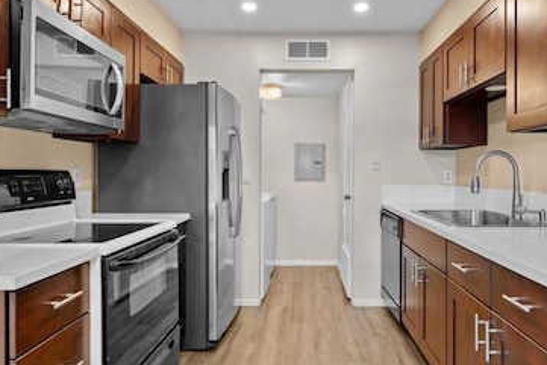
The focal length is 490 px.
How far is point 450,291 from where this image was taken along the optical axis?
2.36 metres

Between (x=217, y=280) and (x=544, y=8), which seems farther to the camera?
(x=217, y=280)

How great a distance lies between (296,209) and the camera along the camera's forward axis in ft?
20.6

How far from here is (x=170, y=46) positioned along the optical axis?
415 centimetres

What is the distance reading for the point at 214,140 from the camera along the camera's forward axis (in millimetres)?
3291

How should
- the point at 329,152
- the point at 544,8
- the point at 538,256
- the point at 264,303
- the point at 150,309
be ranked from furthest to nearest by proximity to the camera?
the point at 329,152
the point at 264,303
the point at 150,309
the point at 544,8
the point at 538,256

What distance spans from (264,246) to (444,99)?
6.88 feet

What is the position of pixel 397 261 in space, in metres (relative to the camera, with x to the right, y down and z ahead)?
(0.94, 0.59, 3.67)

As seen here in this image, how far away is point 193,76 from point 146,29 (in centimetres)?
89

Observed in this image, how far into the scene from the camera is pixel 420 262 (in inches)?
119

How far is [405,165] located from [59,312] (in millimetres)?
3317

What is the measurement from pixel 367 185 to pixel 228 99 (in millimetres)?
1539

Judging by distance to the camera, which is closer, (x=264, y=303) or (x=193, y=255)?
(x=193, y=255)

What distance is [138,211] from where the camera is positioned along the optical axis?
329 cm

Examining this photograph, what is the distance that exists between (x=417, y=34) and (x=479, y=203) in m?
1.67

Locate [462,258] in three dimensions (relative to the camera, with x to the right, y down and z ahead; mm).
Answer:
(847, 338, 2155)

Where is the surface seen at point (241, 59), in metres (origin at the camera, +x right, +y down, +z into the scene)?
(-0.28, -1.10, 4.41)

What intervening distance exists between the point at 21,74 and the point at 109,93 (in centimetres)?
75

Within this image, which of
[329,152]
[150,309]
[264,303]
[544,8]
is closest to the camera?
[544,8]

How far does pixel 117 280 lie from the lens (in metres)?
1.99

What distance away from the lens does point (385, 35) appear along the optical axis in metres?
4.34

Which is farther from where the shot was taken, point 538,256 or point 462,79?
point 462,79

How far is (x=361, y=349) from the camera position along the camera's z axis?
10.8 feet
